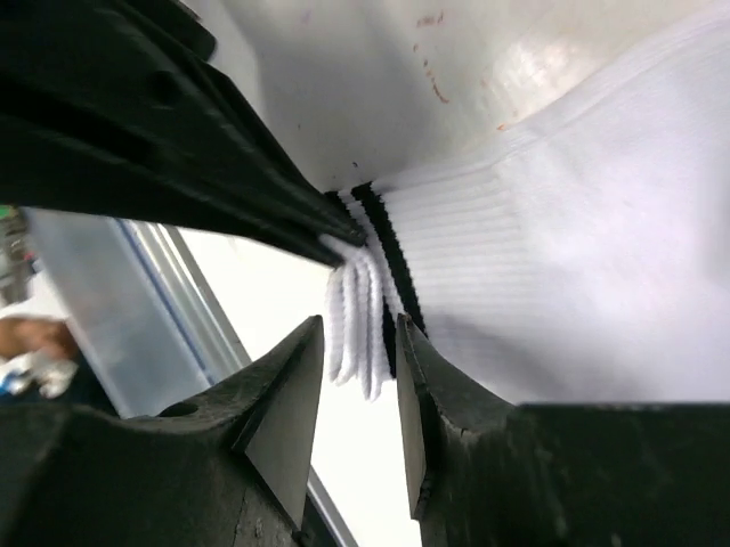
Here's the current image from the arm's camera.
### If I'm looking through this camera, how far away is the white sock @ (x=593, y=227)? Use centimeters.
11.5 cm

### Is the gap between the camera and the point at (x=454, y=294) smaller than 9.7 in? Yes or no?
yes

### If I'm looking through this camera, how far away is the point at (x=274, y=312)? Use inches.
9.7 in

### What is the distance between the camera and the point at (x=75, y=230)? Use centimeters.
46.0 cm

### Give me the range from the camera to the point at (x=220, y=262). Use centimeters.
26.8 cm

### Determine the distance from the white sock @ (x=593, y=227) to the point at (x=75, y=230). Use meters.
0.503 m

